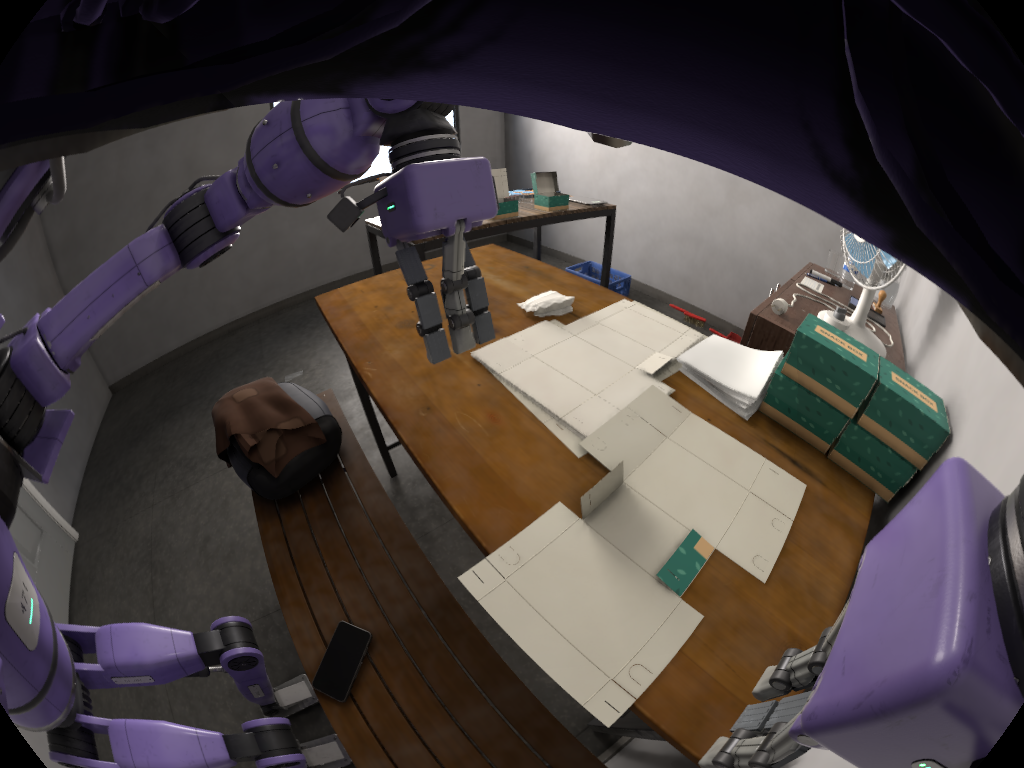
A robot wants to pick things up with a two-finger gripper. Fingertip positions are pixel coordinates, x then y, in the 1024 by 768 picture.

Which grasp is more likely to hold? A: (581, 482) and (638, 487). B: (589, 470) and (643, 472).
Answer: A

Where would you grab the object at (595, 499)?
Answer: [[580, 494], [618, 497]]

